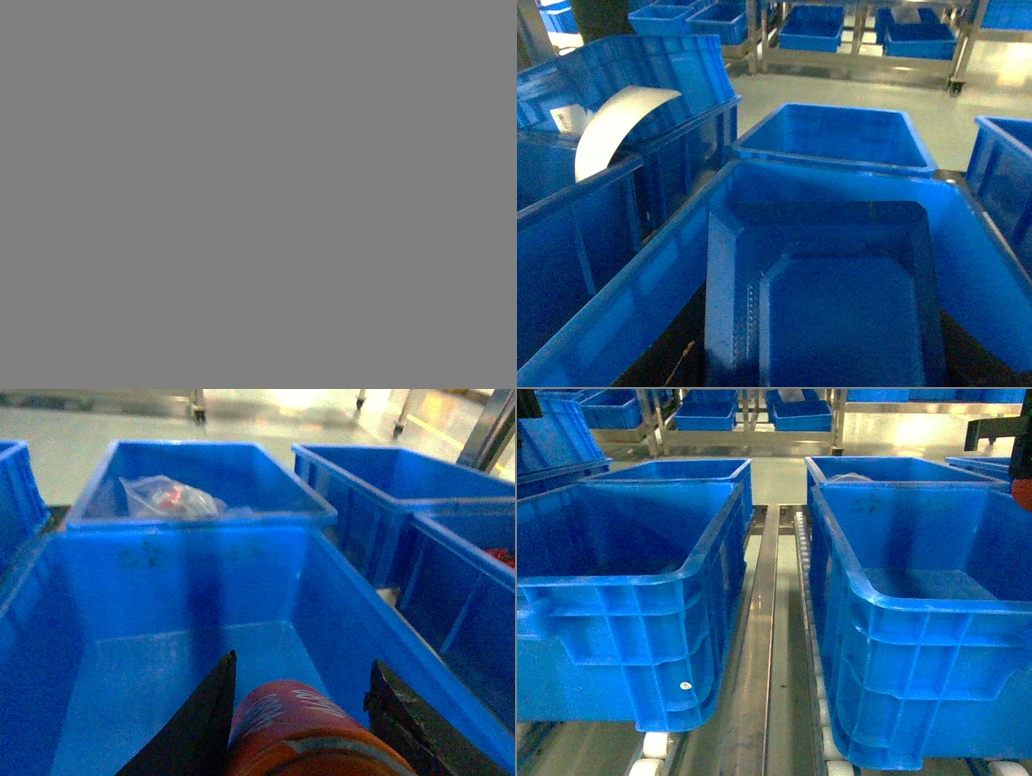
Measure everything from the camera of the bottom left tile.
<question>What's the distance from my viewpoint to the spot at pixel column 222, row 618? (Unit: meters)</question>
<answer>0.47</answer>
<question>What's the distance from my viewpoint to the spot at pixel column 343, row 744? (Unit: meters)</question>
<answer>0.07</answer>
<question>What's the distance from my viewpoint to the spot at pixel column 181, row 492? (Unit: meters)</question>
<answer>0.62</answer>
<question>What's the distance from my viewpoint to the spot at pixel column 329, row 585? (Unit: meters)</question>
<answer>0.38</answer>
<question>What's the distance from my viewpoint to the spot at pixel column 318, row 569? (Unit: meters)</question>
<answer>0.40</answer>
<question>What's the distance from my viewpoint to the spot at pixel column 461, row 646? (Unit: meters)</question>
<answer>0.44</answer>
